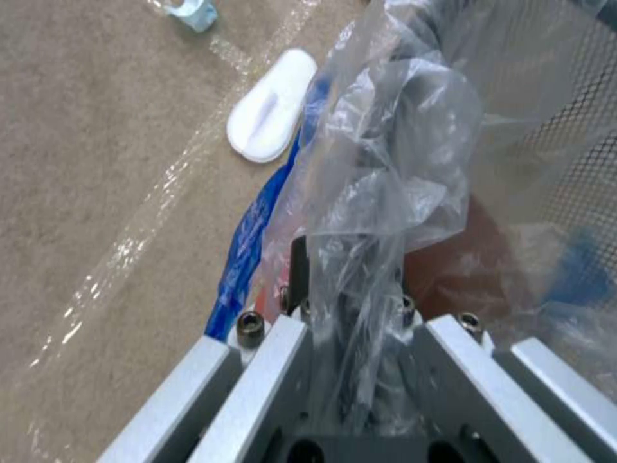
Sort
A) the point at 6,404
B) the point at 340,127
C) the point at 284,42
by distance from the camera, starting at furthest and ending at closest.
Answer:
1. the point at 284,42
2. the point at 6,404
3. the point at 340,127

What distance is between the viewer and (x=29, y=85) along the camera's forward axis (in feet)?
1.62

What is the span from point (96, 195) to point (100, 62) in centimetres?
21.6

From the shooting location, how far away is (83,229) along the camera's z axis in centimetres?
43.3

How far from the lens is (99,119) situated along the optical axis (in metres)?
0.51

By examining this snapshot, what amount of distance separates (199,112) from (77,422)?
392 millimetres

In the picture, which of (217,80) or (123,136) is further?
(217,80)

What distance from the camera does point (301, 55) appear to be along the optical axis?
69.6 cm

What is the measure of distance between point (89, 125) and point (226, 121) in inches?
8.49

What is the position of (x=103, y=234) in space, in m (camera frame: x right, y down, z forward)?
(-0.291, 0.003, 0.438)

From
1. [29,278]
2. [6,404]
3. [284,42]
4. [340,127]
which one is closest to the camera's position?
[340,127]

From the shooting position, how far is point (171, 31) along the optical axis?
623 mm

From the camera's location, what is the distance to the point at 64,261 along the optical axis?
41.1cm

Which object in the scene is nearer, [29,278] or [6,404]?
[6,404]

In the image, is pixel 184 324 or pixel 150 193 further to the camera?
pixel 150 193

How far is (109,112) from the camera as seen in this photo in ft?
1.69

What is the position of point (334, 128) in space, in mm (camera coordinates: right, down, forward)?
(9, -28, 115)

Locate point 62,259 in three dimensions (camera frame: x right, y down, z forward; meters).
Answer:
(-0.330, 0.028, 0.411)

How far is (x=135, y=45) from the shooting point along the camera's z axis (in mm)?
585

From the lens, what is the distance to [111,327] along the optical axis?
0.40 metres

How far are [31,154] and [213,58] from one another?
32.7 centimetres

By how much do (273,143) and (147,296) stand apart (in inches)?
11.30

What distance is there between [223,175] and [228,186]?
0.02 metres
